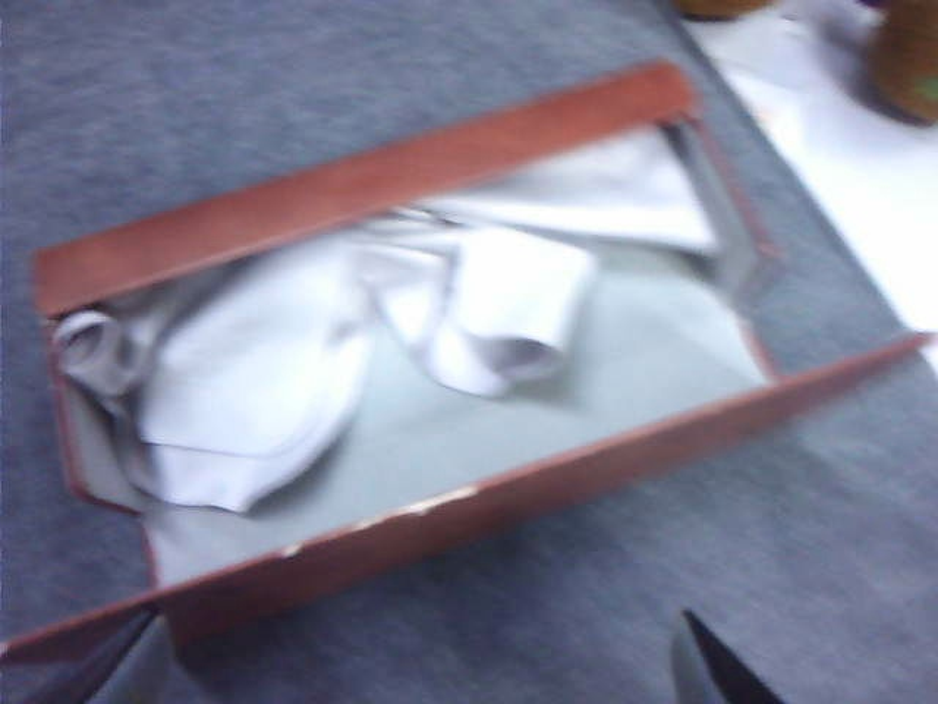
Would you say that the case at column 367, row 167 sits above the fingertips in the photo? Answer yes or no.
yes
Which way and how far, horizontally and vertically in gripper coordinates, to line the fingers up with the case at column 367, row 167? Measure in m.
left by 0.018 m; up by 0.042 m
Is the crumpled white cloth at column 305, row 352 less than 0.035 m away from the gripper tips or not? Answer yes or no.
no
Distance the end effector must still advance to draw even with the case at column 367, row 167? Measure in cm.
about 9.0 cm
